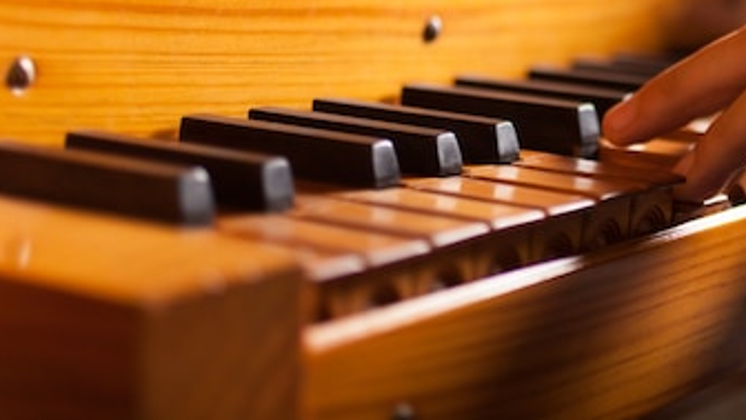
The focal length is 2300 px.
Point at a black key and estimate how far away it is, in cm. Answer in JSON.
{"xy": [214, 161], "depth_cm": 62.2}
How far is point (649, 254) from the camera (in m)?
0.66
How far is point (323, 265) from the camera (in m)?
0.57
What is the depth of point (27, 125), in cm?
66.8
